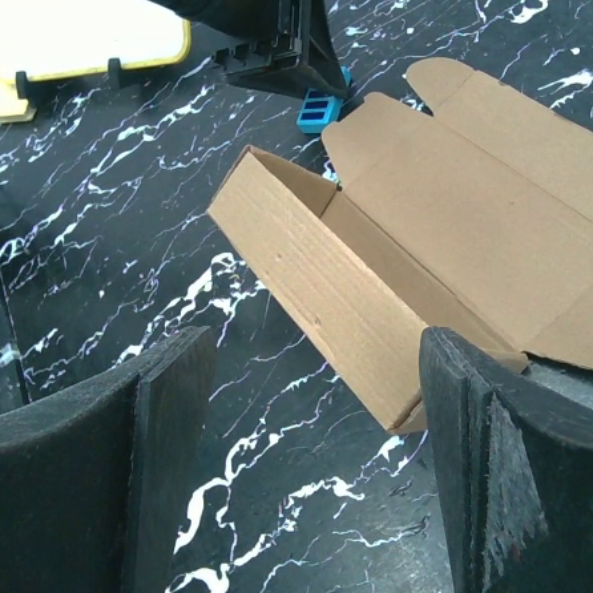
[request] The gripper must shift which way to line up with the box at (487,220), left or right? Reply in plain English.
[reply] Hmm, right.
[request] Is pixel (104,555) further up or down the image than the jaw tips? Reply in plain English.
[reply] Pixel (104,555) is further down in the image.
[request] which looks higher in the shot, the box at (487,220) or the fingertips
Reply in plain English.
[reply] In the shot, the box at (487,220) appears higher than the fingertips.
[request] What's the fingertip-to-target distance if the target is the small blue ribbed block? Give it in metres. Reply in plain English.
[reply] 0.312 meters in a straight line.
